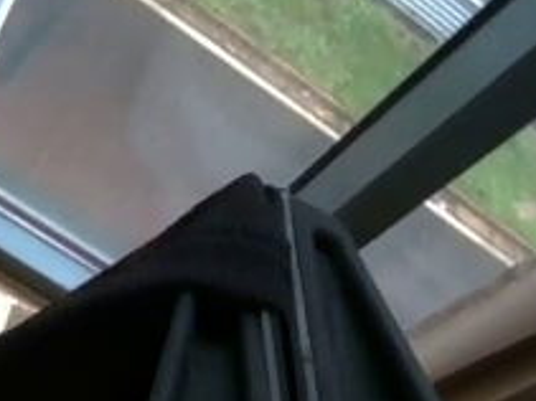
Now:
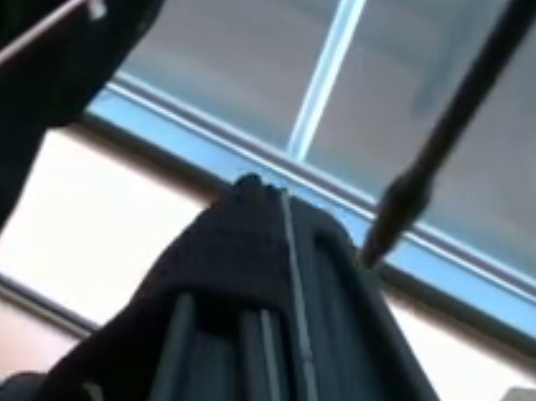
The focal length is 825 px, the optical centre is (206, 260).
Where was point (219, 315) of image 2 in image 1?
on the gripper
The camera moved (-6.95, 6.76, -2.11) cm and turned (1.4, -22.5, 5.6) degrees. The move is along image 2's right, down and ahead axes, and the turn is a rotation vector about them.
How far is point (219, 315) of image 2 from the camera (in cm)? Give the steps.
Same point in image 1: it moves with the camera, so can't triangulate
Estimated depth ≈ 11.1 cm
